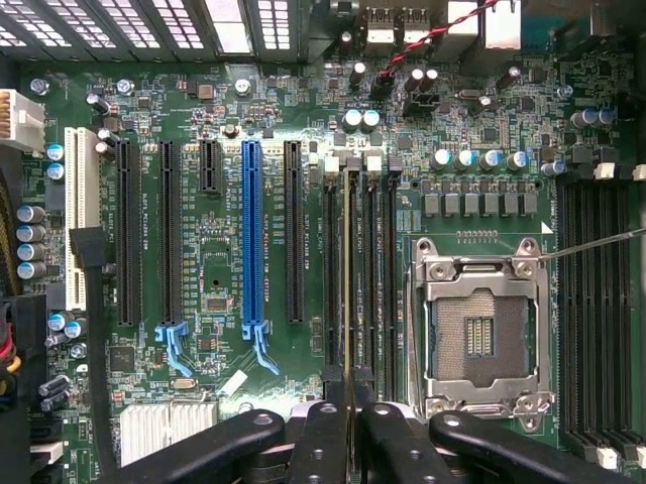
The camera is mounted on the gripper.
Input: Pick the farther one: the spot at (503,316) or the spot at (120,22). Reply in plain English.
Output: Between the spot at (503,316) and the spot at (120,22), the one lying at greater depth is the spot at (503,316).
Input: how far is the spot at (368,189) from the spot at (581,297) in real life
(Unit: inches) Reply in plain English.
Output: The actual distance between the spot at (581,297) and the spot at (368,189) is close to 5.1 inches.
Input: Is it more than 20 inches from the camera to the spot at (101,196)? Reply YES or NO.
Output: NO.
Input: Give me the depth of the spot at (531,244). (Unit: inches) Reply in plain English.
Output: The estimated depth of the spot at (531,244) from the camera is 8.3 inches.
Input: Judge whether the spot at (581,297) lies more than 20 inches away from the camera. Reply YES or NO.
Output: NO.
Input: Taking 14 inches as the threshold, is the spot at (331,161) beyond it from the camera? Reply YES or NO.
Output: NO.
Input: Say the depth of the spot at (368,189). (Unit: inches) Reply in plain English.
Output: The distance between the lens and the spot at (368,189) is 7.9 inches.
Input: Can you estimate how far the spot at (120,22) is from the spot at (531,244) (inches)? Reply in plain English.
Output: Between the spot at (531,244) and the spot at (120,22), the distance is 8.8 inches.
